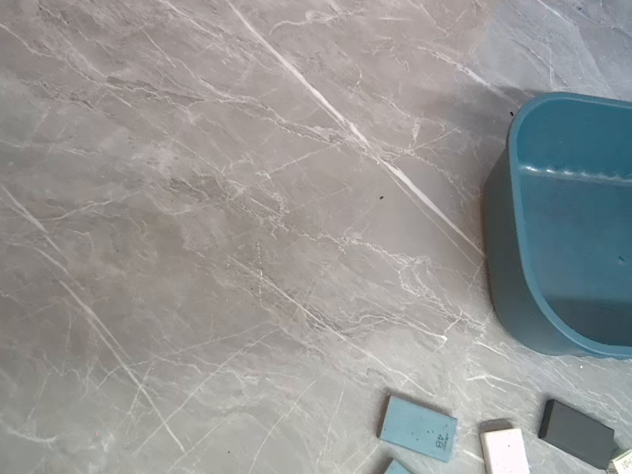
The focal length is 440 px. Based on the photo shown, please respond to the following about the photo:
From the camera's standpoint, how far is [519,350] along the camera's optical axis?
0.917ft

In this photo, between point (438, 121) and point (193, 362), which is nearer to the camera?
point (193, 362)

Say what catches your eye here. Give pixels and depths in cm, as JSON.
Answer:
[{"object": "polished marble-patterned table", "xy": [95, 166], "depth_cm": 30.9}]

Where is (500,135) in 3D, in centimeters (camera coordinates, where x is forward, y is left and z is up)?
(34.9, -15.0, 7.6)

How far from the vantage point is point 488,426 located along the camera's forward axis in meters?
0.259

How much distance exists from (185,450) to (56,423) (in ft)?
0.223

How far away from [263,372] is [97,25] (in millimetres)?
262

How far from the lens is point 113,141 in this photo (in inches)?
12.48

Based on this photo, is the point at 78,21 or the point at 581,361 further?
the point at 78,21

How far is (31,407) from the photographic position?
0.250m

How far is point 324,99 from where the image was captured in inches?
13.61

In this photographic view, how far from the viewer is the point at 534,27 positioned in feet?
1.312

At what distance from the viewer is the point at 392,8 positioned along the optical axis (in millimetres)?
391

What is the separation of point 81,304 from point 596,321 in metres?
0.334

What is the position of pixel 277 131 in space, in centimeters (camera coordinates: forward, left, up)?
(33.1, 2.5, 6.9)

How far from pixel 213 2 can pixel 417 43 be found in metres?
0.164

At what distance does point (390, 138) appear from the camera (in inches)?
13.28

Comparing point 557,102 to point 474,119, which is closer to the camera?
point 557,102
